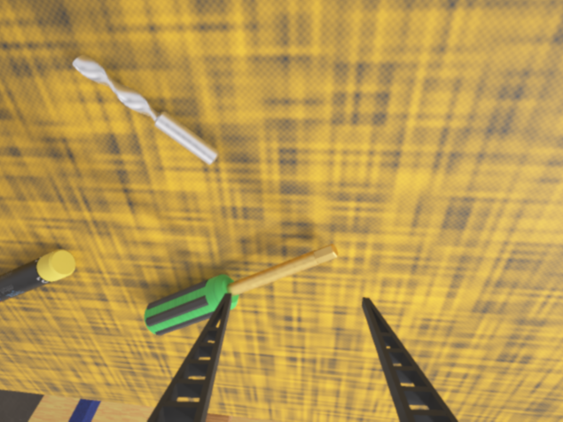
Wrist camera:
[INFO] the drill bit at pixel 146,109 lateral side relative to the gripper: left
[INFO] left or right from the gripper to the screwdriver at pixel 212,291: left
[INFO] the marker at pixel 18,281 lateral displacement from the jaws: left by 16.6 cm
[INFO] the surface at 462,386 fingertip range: 16.2 cm
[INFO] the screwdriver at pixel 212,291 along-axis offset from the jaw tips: 1.3 cm
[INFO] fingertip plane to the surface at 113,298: 4.8 cm
